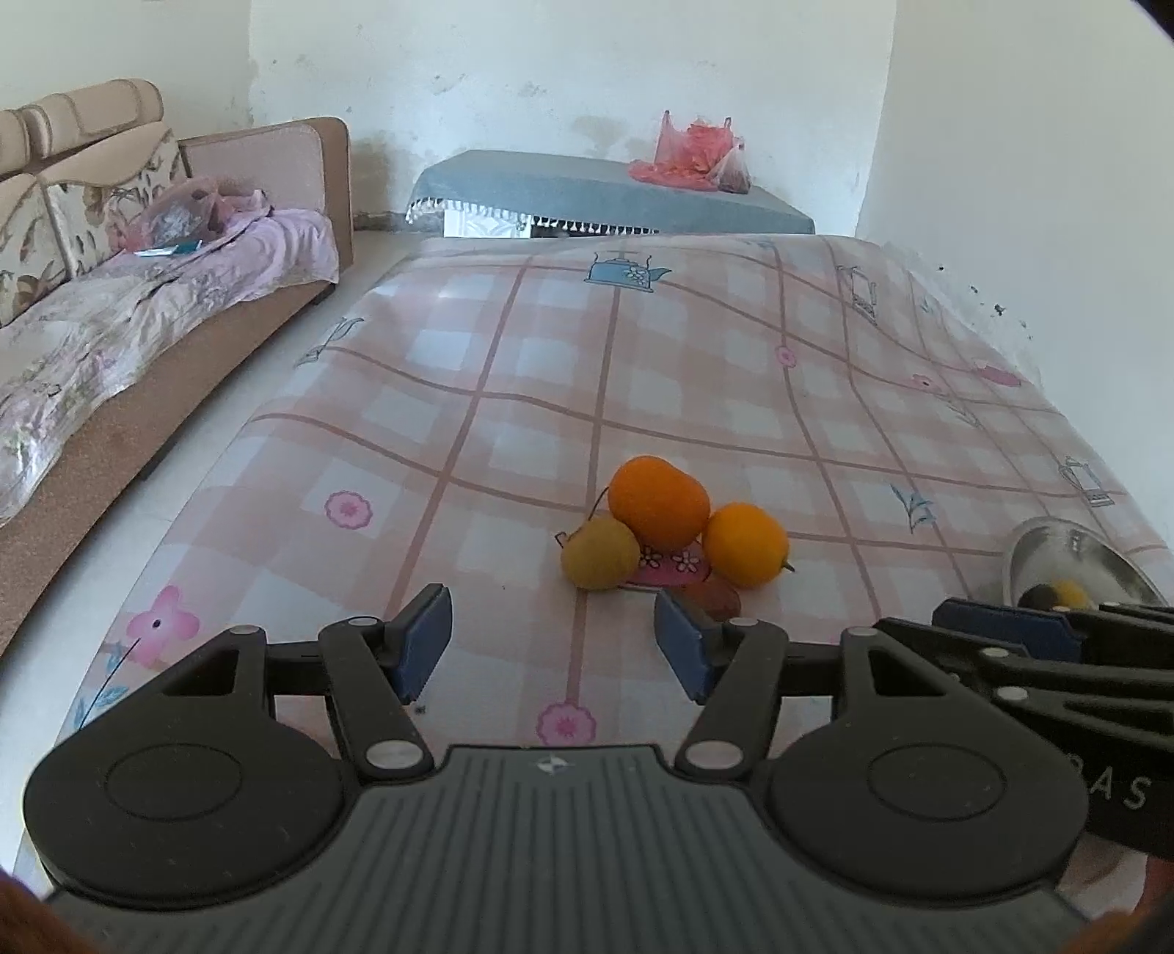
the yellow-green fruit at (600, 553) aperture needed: 2.9 centimeters.
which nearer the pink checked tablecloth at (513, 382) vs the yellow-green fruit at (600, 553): The yellow-green fruit.
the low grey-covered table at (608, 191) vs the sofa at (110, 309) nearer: The sofa.
